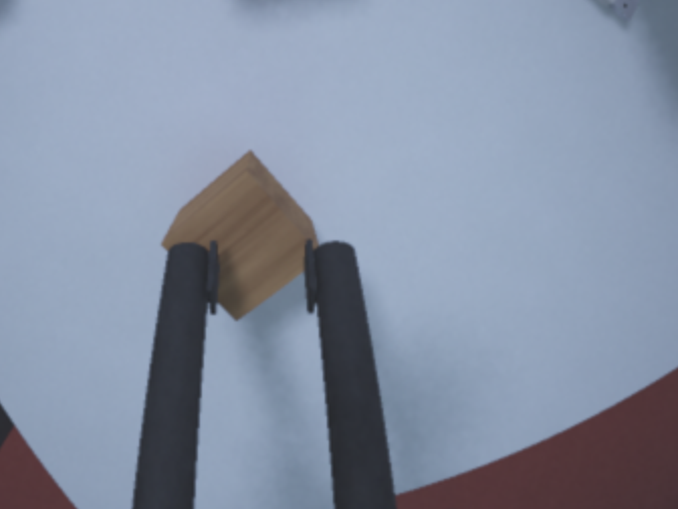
Find the distance between the cube located at (x=247, y=233) and the camera. I need it in inches. Use a full sentence. The camera is separated from the cube located at (x=247, y=233) by 5.4 inches.
I'd like the distance from the camera to the spot at pixel (x=380, y=324). I need it in inches. Use a full sentence. Along the camera's viewing axis, the spot at pixel (x=380, y=324) is 7.7 inches out.
What's the 3D distance the spot at pixel (x=263, y=467) to the cube located at (x=247, y=233)? I need it in inches. Use a full sentence. The 3D distance between the spot at pixel (x=263, y=467) and the cube located at (x=247, y=233) comes to 5.4 inches.
